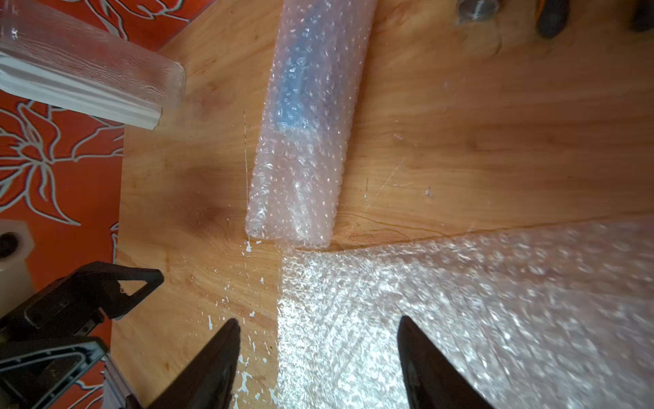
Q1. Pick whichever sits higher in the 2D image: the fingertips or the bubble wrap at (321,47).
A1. the bubble wrap at (321,47)

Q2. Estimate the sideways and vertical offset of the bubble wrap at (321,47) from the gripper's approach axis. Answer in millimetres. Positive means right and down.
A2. (-1, -107)

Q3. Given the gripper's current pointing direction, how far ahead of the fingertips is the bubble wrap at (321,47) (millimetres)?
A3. 146

